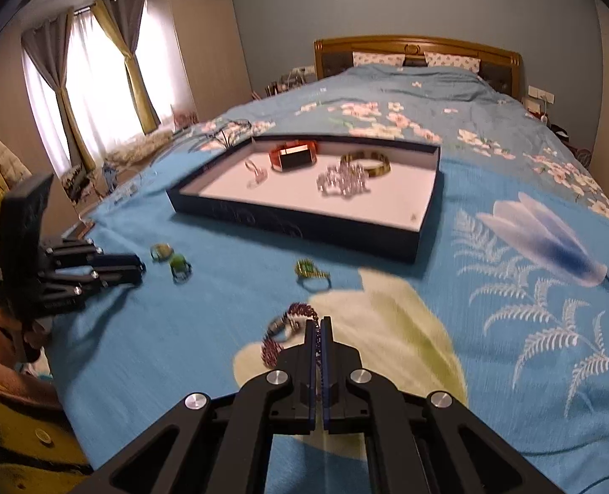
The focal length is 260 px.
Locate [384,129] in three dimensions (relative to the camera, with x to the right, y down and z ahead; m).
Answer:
(0.192, -0.293, 0.571)

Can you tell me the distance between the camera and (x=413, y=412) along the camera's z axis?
2.39 inches

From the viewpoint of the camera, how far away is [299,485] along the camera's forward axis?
0.278 feet

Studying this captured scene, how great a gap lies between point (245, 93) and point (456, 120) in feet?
8.439

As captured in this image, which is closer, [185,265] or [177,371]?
[177,371]

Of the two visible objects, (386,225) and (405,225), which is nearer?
(386,225)

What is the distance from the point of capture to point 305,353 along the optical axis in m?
0.090

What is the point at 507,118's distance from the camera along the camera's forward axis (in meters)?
0.796

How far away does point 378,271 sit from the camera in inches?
7.14

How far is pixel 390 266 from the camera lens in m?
0.182

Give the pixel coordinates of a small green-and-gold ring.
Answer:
[309,271]

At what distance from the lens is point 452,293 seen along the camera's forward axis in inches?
6.03

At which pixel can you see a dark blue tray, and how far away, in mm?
(296,224), 215 mm

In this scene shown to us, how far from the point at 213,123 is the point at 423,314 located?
129.2cm

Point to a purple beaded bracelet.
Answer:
[271, 351]

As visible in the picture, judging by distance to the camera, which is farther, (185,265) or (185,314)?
(185,265)

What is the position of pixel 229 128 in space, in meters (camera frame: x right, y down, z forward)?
(-0.338, -0.533, 1.036)

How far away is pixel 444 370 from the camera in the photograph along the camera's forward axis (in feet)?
0.381

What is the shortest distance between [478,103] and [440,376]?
60.16 inches

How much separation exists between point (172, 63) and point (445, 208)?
283.6cm
